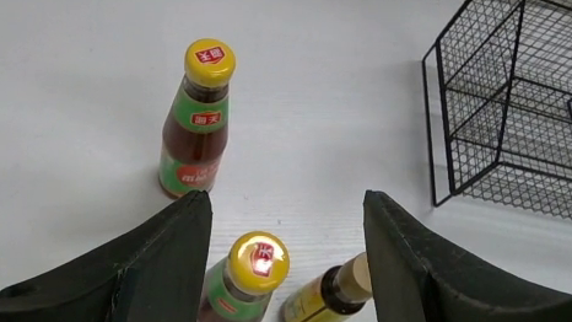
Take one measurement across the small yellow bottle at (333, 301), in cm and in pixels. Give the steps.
Real size ≈ 3.5 cm
Endpoints: (318, 278), (345, 319)
Size in the image = √((345 − 318)² + (319 − 278)²) = 49 px
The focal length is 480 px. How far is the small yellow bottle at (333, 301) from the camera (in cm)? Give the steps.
Distance = focal length × real size ÷ size in the image = 480 × 3.5 ÷ 49 = 34.3 cm
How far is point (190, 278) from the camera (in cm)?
12.2
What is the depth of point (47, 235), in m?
0.401
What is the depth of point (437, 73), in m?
0.632
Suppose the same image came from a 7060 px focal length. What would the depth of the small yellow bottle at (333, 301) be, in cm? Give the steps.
Distance = focal length × real size ÷ size in the image = 7060 × 3.5 ÷ 49 = 504.3 cm
